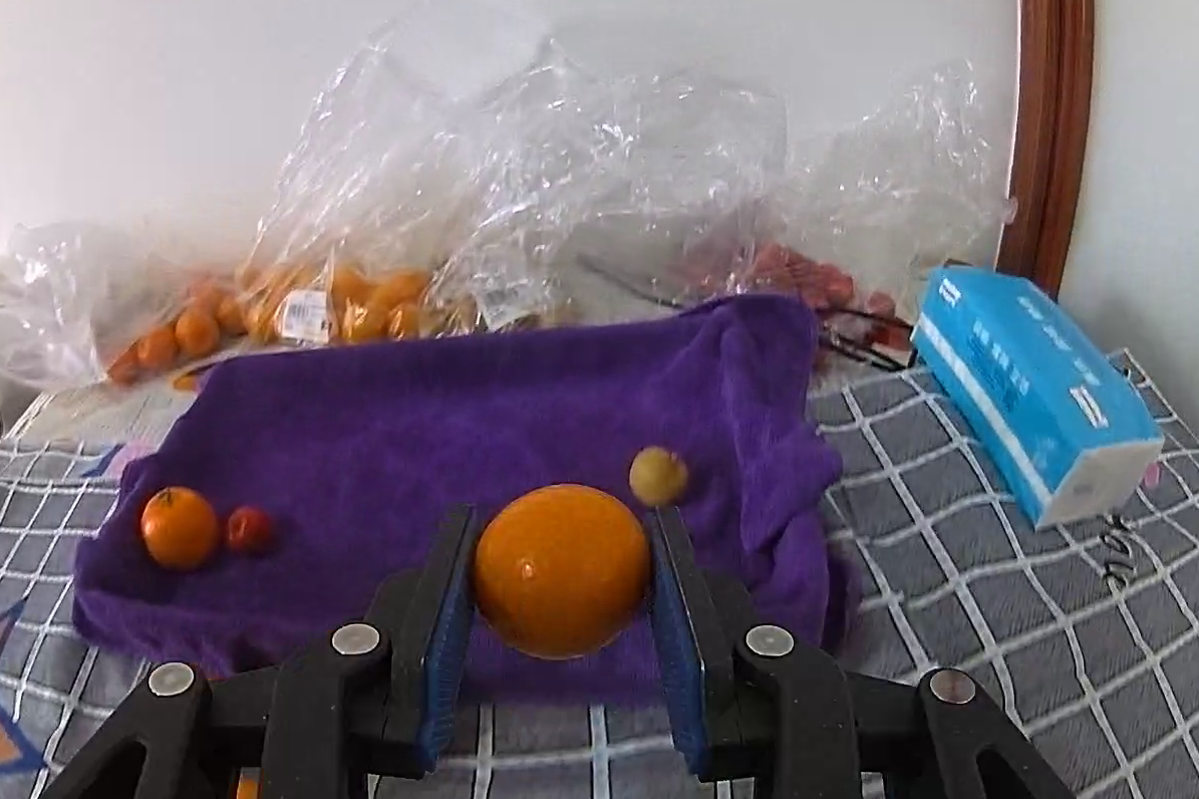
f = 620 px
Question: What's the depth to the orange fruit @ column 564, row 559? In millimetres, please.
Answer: 96

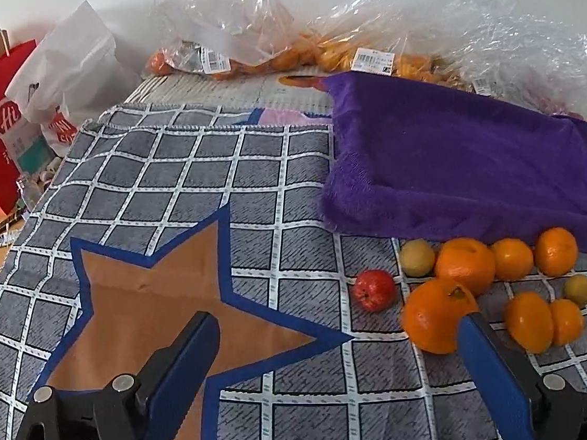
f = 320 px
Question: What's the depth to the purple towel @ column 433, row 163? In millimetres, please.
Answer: 288

